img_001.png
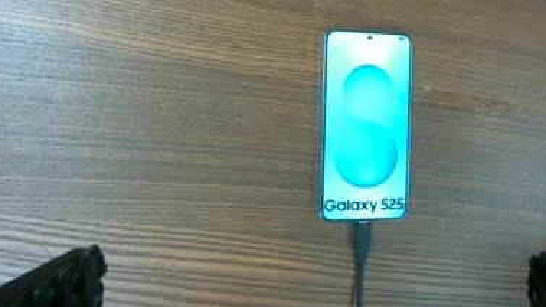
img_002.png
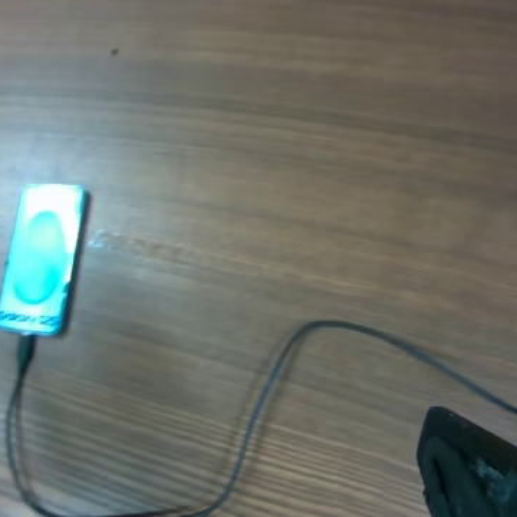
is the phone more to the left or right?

left

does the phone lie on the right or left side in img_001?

right

